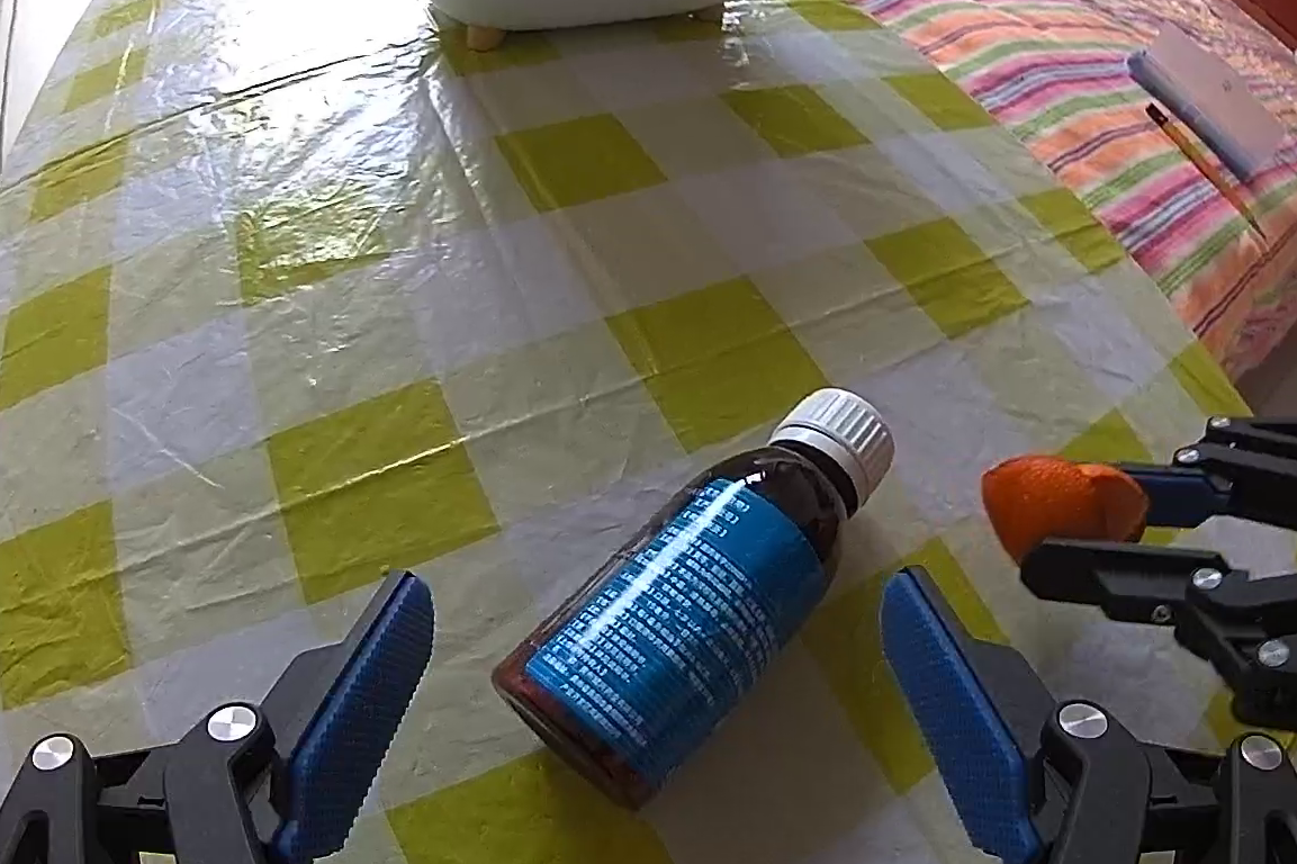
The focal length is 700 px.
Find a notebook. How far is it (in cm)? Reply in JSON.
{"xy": [1208, 102], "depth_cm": 40.7}
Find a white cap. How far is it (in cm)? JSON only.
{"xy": [839, 434], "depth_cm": 16.7}
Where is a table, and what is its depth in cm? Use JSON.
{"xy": [336, 299], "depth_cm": 21.4}
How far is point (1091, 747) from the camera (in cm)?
6.2
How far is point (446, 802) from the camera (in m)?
0.14
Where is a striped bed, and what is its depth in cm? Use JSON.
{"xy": [1079, 41], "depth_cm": 45.7}
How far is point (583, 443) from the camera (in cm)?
19.6
